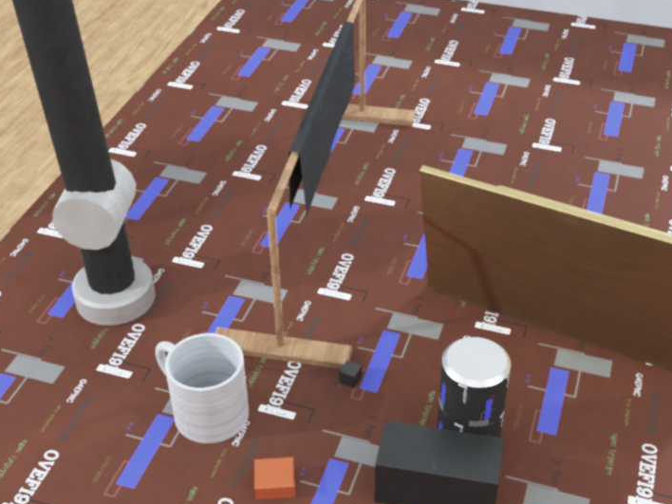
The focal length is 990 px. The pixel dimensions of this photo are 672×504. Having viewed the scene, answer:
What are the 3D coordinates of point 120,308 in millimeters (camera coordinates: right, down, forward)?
(-251, 65, 1152)

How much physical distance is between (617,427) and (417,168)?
0.51m

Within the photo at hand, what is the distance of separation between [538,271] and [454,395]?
0.662 feet

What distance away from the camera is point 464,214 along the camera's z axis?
106.3 cm

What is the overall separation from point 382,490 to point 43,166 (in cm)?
213.7

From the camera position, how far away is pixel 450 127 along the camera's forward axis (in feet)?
4.87

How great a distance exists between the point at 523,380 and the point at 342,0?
953 millimetres

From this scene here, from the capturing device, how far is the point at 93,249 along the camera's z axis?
3.610ft

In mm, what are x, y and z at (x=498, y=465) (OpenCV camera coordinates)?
(154, 202, 932)

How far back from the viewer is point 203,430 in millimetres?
1022

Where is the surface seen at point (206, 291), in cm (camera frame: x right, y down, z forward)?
(-15.9, 4.9, 121.4)

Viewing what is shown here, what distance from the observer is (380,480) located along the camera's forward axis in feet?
3.12

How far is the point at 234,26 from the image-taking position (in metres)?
1.74

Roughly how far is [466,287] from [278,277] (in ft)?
0.79

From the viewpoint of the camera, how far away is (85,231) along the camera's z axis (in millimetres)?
1084

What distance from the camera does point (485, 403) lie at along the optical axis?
949mm

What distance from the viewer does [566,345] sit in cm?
113.5

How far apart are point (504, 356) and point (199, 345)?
12.62 inches
